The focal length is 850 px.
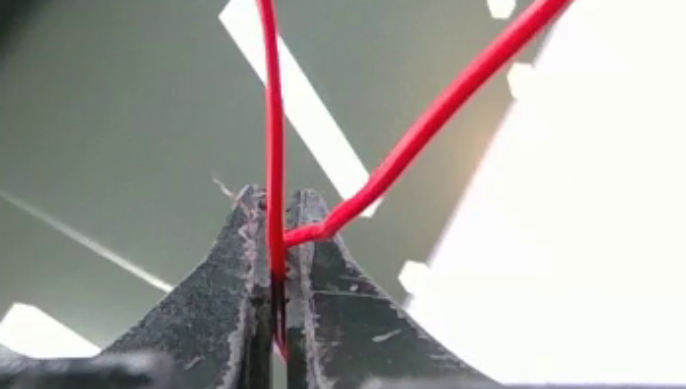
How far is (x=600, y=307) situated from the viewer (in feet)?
2.33

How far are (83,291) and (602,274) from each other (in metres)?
0.61

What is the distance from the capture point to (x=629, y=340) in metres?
0.69

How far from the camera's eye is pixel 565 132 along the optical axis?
785 millimetres

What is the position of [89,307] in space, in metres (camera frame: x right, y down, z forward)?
(-0.304, 0.134, 1.015)

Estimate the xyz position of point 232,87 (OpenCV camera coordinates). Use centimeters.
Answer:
(-14.9, -14.4, 112.5)

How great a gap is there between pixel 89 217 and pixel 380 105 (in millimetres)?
400

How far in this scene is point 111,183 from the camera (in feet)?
3.62

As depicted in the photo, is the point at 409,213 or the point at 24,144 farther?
the point at 24,144

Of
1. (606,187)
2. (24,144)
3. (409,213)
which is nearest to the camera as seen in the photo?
(606,187)

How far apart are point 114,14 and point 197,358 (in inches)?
49.95

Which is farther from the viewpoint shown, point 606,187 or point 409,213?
point 409,213

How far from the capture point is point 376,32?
1106 mm

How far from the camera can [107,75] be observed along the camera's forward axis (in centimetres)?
120.8

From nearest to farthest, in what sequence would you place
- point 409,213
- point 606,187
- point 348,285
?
1. point 348,285
2. point 606,187
3. point 409,213

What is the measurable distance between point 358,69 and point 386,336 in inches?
39.89

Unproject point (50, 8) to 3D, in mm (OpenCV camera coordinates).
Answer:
(-475, -300, 1321)

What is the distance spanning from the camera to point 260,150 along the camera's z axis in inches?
41.60

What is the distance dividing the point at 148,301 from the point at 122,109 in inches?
12.12

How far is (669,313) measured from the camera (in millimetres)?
692

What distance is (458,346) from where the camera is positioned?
72.7cm

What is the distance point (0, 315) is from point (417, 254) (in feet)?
1.71

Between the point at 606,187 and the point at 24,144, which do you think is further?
the point at 24,144
